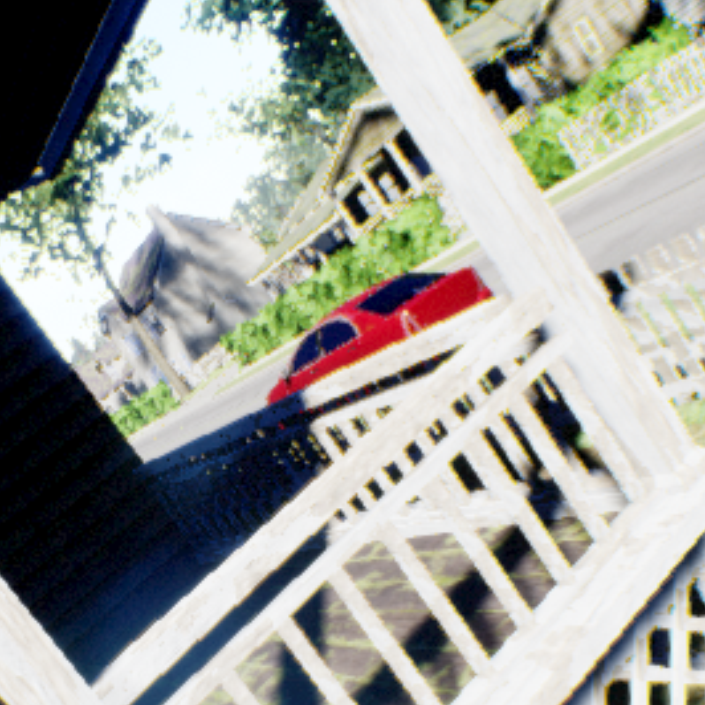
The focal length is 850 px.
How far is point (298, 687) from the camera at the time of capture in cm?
409

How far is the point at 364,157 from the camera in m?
44.5

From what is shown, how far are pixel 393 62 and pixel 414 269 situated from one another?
90.7 ft

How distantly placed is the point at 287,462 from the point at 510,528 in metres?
1.73

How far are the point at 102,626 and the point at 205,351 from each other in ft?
194

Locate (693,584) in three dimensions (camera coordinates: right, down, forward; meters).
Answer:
(1.47, 1.06, 4.02)

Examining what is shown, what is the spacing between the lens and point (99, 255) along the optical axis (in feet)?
170

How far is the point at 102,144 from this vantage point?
53310 millimetres

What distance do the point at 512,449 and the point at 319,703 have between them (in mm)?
1521

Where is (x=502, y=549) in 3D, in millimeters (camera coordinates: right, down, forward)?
(708, 985, 4288)

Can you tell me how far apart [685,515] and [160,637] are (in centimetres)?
211

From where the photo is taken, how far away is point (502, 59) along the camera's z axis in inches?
1605

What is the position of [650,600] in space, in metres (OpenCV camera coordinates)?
(1.16, 1.02, 3.59)

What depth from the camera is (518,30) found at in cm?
4199

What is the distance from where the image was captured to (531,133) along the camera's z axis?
2588cm

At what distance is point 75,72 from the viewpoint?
18.6 feet

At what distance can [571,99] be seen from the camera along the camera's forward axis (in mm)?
24844

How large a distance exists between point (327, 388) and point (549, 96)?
1599 inches
